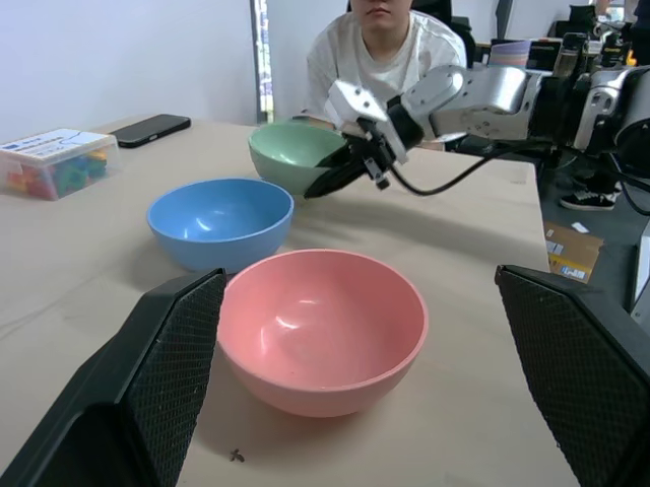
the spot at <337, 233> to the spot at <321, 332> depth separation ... 144 mm.
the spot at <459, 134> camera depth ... 405 mm.
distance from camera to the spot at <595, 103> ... 327 mm.
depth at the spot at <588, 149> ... 343 mm.
